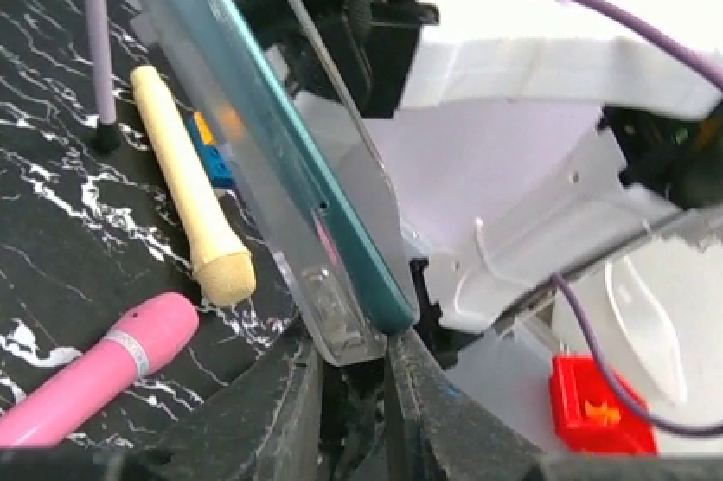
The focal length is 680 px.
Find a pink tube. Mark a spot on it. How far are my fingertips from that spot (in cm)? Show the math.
Where the fingertips would meet: pixel (348, 332), depth ≈ 14.9 cm
Pink tube: pixel (156, 329), depth ≈ 45.8 cm
Forward = object depth - fingertip depth = 45.8 - 14.9 = 30.9 cm
Right of the fingertips ≈ -13.4 cm
Down from the fingertips ≈ 3.6 cm
Straight-line distance = sqrt(forward^2 + right^2 + down^2) = sqrt(30.9^2 + (-13.4)^2 + 3.6^2) = 33.9 cm
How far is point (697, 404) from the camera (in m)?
1.315
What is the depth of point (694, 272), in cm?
156.3
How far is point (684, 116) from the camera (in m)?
0.375
